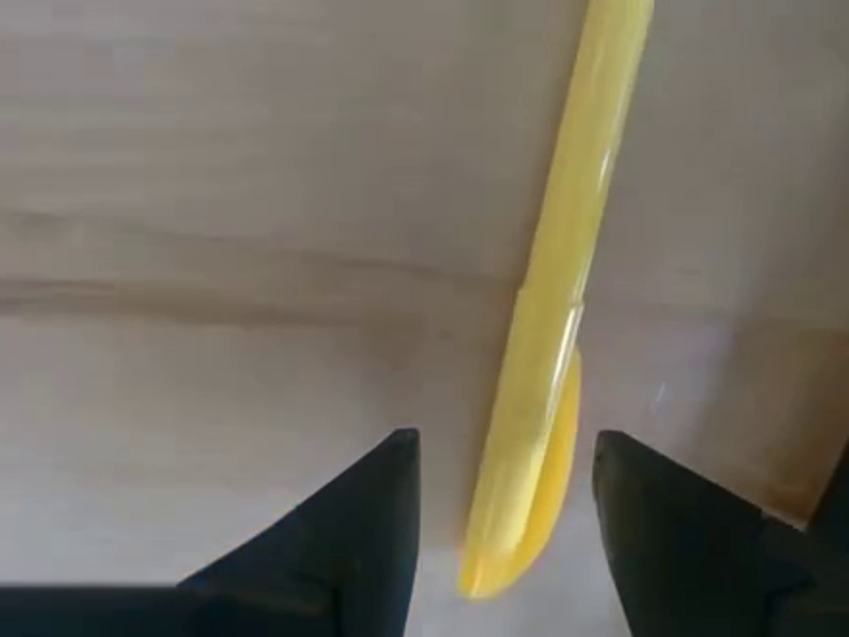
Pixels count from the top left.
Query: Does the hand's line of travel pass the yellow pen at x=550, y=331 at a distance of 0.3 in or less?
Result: no
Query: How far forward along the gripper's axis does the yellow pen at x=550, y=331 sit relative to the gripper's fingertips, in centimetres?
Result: Roughly 1.2 cm.
